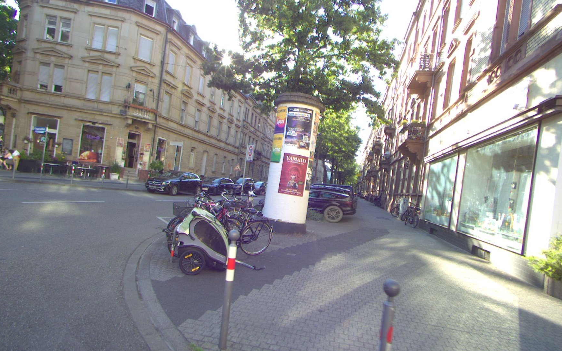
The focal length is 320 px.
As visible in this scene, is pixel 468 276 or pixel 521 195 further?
pixel 521 195

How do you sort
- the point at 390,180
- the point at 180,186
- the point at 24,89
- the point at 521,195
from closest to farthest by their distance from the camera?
1. the point at 521,195
2. the point at 180,186
3. the point at 24,89
4. the point at 390,180

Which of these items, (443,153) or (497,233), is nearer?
(497,233)

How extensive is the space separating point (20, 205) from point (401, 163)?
24124 millimetres

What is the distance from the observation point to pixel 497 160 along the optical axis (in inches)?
408

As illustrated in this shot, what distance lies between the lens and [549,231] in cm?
587

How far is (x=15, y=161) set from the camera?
63.5 feet

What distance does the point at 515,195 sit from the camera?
29.3ft

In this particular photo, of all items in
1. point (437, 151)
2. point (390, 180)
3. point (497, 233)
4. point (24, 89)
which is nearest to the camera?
point (497, 233)

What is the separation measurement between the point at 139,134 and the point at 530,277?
25.7m

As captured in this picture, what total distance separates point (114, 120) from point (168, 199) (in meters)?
11.3

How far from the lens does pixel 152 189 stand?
18612 millimetres

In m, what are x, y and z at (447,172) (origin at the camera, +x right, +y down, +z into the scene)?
(7.82, -0.11, 14.91)

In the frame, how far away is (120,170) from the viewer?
24184mm

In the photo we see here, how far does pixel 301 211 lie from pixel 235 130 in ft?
115

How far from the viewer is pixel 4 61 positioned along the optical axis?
28.4 meters

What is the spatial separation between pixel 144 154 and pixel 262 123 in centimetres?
3165

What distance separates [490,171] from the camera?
1039 centimetres

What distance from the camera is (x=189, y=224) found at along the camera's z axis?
4.90 metres

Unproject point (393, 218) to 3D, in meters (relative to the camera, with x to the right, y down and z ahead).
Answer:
(7.34, 2.73, 20.59)

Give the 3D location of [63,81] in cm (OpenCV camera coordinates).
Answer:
(-1617, -670, 2400)

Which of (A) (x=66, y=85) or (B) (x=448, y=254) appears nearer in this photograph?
(B) (x=448, y=254)

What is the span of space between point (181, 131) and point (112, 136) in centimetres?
708
